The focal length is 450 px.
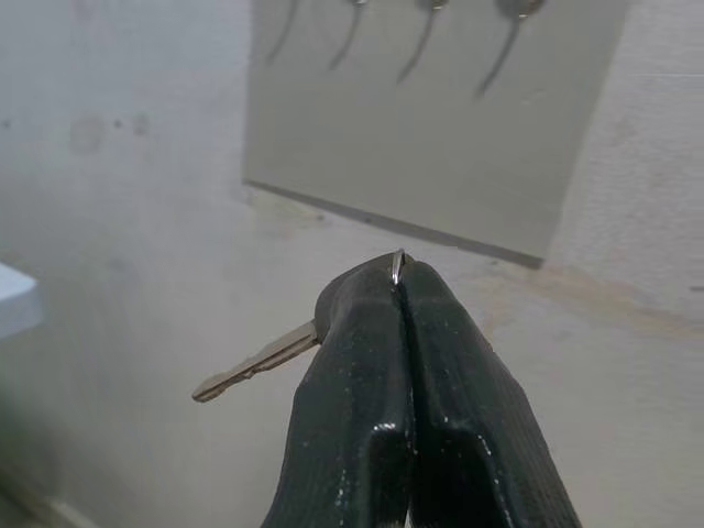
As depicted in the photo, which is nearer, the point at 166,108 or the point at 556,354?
the point at 556,354

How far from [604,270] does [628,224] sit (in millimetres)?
35

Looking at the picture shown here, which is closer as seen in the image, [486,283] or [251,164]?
[486,283]

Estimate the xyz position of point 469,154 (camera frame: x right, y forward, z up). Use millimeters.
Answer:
(87, 328, 76)

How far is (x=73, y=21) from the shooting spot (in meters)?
0.472

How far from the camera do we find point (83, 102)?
0.510 metres

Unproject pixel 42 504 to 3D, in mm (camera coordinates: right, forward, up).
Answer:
(-624, 903, -501)

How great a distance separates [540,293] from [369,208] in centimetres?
15.2

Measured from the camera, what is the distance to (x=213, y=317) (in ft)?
1.690

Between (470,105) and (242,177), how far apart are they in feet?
0.741

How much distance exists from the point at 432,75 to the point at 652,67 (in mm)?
136

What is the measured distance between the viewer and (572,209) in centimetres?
30.9

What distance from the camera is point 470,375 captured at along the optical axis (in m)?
0.062

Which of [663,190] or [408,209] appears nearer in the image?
[663,190]

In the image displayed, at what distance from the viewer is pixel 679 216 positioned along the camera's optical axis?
283mm

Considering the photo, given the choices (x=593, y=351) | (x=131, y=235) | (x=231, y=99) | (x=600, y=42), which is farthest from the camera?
(x=131, y=235)

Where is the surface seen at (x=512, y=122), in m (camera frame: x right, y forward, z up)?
(0.112, 0.309, 0.094)

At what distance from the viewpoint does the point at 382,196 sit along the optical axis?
14.56 inches

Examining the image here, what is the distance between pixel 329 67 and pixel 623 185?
0.232 meters

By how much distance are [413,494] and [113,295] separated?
64.3 centimetres

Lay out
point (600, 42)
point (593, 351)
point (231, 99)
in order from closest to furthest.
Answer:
point (600, 42)
point (593, 351)
point (231, 99)

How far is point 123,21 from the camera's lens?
1.455 feet

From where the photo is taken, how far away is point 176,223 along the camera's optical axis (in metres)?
0.502
